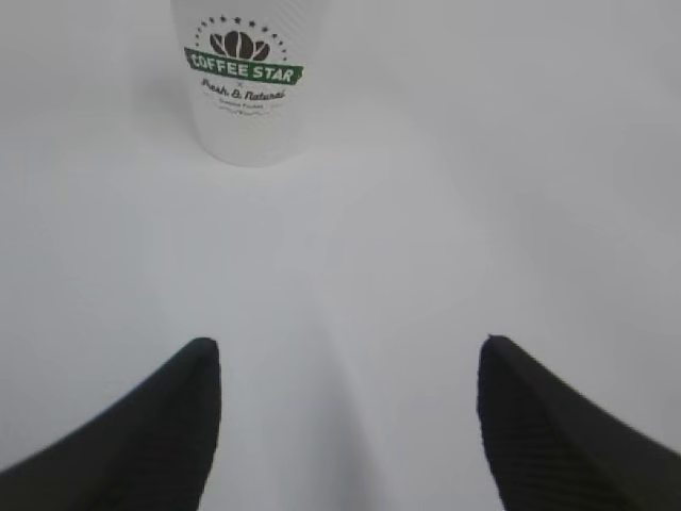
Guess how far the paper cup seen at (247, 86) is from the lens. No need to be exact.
25 cm.
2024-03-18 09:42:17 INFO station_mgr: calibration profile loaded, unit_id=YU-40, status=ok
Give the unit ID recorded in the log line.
YU-40
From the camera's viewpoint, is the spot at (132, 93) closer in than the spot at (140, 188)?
No.
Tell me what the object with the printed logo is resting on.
A plain white surface
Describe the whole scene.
A white cup with a green-banded Coffee Star logo stands on a plain white surface, with its top cut off by the edge of the photo. Two black gripper fingers reach in from the bottom corners, and the space between them is empty.
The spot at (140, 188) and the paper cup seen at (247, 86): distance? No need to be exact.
7 cm.
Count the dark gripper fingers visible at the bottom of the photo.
There are two dark gripper fingers.
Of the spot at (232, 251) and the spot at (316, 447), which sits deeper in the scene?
The spot at (232, 251).
